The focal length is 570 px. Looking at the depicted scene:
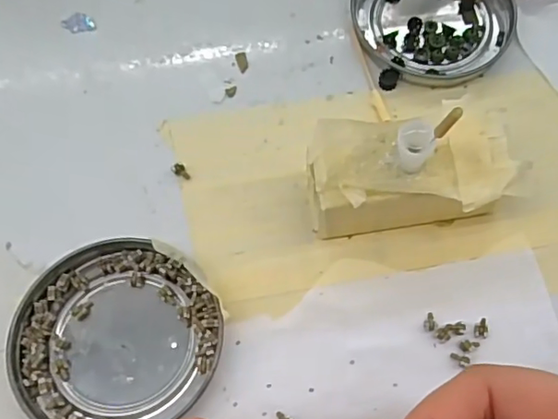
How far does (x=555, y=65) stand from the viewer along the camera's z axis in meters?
0.271

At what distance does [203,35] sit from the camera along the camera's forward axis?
297 millimetres

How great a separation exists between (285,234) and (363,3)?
12.8 centimetres

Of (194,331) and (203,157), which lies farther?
(203,157)

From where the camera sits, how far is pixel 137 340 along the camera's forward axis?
9.30 inches

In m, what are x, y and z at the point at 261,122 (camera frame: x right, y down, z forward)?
(-0.007, -0.040, 0.273)

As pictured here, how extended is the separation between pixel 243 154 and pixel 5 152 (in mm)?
109

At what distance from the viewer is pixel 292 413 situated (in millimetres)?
218

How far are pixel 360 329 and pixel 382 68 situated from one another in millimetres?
126

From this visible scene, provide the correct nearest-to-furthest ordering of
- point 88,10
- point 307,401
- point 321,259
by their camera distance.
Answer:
point 307,401, point 321,259, point 88,10

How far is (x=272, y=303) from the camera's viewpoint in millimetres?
236

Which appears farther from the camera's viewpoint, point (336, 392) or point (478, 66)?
point (478, 66)

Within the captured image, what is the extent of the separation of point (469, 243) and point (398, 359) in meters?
0.060

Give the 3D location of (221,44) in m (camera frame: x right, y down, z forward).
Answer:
(-0.026, -0.080, 0.294)

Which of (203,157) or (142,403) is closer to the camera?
(142,403)

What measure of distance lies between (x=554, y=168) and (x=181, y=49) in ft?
0.612

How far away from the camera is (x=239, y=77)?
28.4 cm

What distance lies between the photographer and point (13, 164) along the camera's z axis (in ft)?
0.925

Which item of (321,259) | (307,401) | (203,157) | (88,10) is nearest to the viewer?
(307,401)

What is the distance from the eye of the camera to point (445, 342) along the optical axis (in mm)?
221

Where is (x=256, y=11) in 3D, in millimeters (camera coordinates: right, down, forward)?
(-9, -99, 301)

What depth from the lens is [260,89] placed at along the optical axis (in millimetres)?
281

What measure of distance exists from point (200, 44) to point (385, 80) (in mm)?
93
